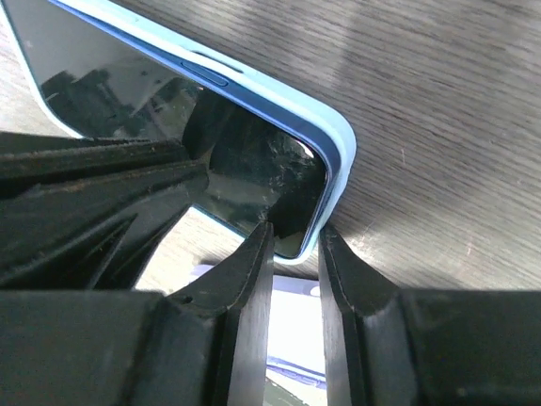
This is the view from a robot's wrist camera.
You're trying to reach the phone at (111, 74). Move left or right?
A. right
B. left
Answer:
B.
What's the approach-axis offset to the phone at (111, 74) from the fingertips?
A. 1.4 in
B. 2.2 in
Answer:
A.
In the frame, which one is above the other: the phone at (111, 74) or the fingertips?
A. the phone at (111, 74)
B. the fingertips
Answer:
A.
